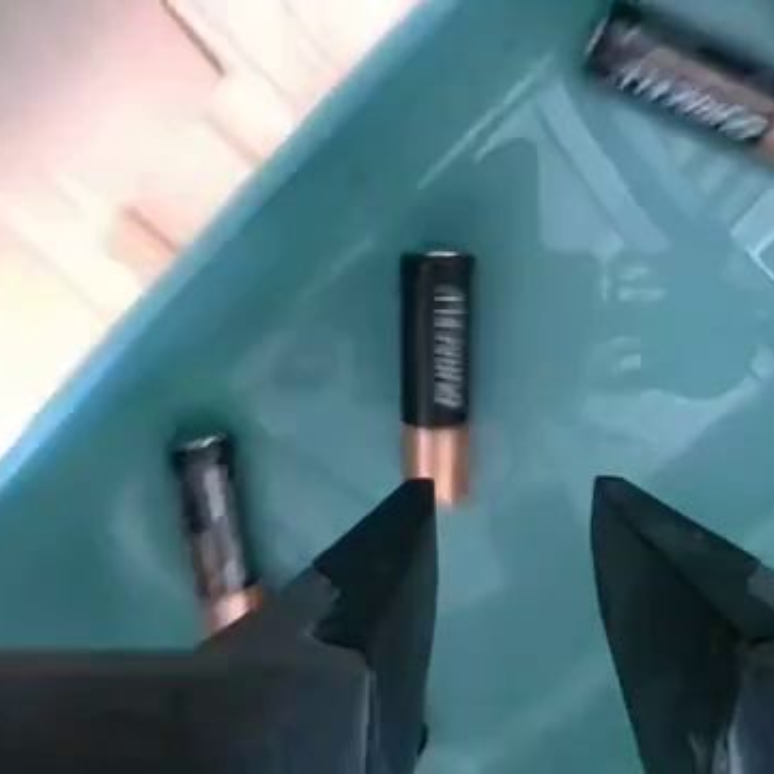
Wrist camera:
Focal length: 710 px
How far would the fingers have to move in a straight line to touch the black-and-copper battery at pixel (x=665, y=63)?
78 millimeters.
